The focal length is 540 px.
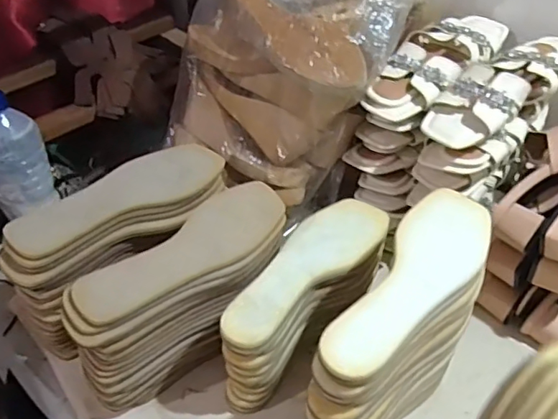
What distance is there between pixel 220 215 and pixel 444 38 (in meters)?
0.389

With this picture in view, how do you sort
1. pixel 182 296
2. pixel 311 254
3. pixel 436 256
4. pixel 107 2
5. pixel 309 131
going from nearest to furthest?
pixel 436 256
pixel 182 296
pixel 311 254
pixel 309 131
pixel 107 2

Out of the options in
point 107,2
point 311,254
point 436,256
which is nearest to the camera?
point 436,256

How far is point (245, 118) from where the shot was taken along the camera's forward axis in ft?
2.280

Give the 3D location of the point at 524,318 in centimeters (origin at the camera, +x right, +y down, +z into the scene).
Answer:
(32.0, 14.1, 67.9)

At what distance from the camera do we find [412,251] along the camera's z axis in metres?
0.480

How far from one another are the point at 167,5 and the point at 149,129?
30.6 centimetres

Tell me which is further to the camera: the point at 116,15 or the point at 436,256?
the point at 116,15

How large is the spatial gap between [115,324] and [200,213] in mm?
147

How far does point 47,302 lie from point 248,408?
24.2 centimetres

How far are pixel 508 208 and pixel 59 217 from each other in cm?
50.8

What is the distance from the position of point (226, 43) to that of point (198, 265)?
319 mm

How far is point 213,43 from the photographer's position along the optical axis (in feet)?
2.331

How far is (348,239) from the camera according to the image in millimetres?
604

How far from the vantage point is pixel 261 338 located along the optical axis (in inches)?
20.44

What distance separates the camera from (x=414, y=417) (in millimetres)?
615

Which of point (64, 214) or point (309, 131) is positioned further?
point (309, 131)

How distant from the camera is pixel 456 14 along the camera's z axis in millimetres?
760

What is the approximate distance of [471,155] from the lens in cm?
60.9

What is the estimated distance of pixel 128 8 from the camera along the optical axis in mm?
1099

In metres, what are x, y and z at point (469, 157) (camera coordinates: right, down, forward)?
(0.221, -0.060, 0.608)

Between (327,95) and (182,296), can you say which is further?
(327,95)

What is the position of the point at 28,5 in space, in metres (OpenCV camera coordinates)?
(-0.442, -0.362, 0.987)
